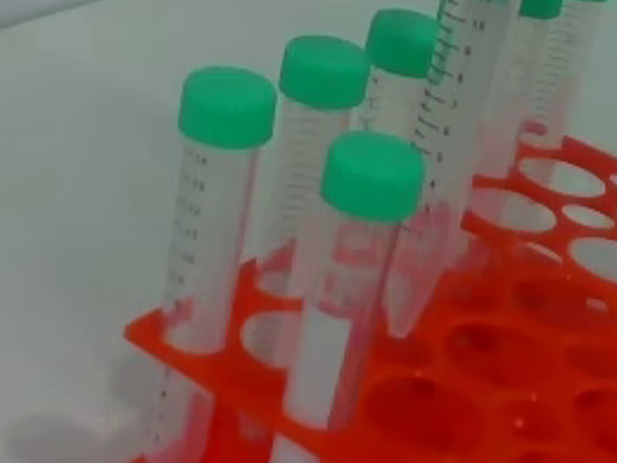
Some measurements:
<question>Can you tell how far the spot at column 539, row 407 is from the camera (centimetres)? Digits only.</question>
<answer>34.2</answer>
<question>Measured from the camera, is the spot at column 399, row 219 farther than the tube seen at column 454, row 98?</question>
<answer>no</answer>
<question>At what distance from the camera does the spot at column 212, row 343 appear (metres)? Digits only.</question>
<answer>0.336</answer>
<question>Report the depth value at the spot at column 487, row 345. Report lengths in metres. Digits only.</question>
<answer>0.367</answer>
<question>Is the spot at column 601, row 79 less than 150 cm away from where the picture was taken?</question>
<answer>yes</answer>
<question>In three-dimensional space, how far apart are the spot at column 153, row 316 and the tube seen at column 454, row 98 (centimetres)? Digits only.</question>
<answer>9.1</answer>
